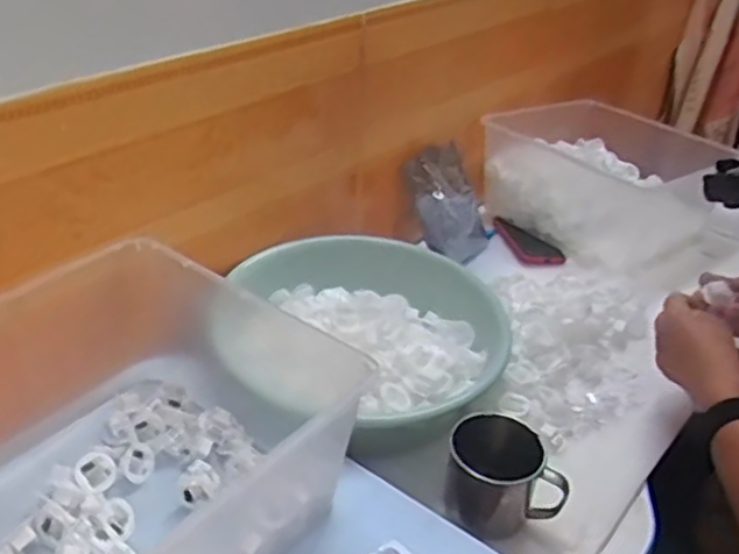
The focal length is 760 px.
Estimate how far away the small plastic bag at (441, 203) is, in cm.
106.4
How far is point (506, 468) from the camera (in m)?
0.651
